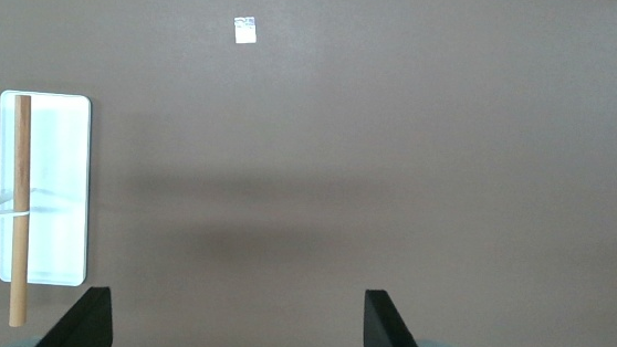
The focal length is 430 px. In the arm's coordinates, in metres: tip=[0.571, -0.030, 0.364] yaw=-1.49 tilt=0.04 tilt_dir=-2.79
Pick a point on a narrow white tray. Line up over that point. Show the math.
Narrow white tray: at (60, 115)
Going straight down, the gripper lands at: (255, 147)
Error right in the picture ≈ -0.237 m
Error up in the picture ≈ 0.046 m
Picture right, in the arm's axes = (cos(yaw), sin(yaw)) = (cos(-1.49), sin(-1.49)) = (0.081, -0.997)
Picture up, in the arm's axes = (-sin(yaw), cos(yaw)) = (0.997, 0.081)
Move = error right × picture right + error up × picture up = -0.237 × (0.081, -0.997) + 0.046 × (0.997, 0.081) = (0.027, 0.240) m
Goal = tip + move = (0.571, -0.030) + (0.027, 0.240) = (0.598, 0.210) m
Distance to move = √(0.027² + 0.240²) = 0.242 m
Lined up already (within 0.02 m)? 0.242 ≥ 0.02, so no
